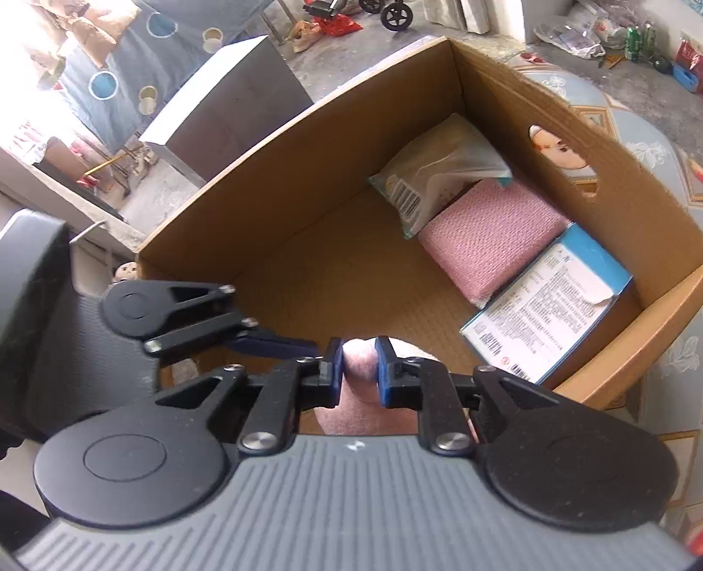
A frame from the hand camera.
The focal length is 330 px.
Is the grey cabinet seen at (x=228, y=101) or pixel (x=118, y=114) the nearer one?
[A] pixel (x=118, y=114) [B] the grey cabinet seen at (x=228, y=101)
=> B
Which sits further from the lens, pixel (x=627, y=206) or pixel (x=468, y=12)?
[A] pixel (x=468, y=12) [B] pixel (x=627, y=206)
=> A
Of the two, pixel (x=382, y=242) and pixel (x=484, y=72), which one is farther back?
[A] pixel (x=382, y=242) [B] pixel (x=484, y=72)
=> A
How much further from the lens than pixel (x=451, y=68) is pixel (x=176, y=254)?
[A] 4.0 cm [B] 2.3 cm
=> A
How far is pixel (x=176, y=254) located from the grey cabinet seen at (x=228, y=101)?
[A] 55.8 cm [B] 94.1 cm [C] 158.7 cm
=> B
